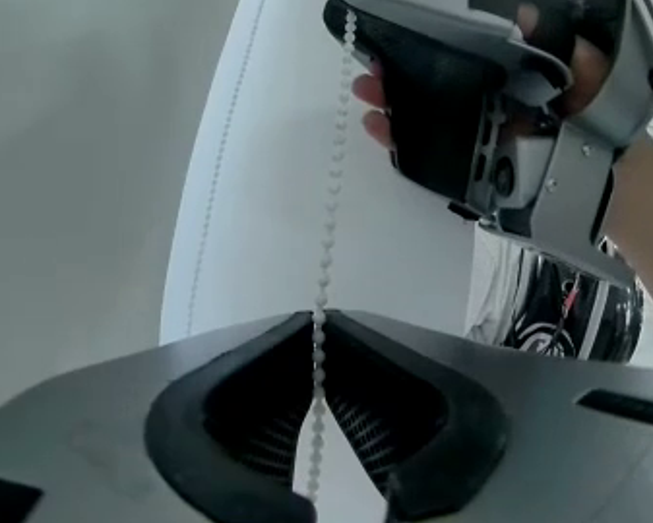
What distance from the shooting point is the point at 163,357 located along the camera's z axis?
75mm

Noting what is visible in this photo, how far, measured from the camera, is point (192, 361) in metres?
0.074

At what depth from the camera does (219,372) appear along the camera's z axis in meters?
0.072

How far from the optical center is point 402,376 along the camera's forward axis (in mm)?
75

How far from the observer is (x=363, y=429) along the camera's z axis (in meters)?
0.098

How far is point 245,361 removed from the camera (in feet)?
0.256

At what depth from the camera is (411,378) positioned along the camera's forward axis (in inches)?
2.86

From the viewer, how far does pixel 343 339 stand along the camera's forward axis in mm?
98

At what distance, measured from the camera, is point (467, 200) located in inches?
5.51
